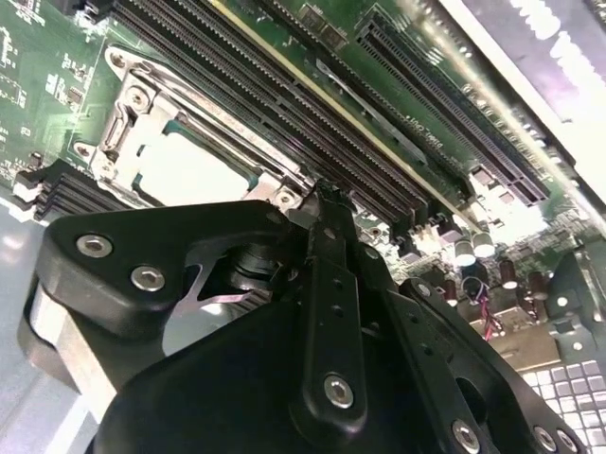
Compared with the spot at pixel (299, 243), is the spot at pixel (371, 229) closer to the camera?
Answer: No
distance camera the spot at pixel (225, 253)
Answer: Its depth is about 10.5 cm.
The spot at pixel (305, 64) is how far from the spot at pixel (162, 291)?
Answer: They're about 8.4 cm apart.
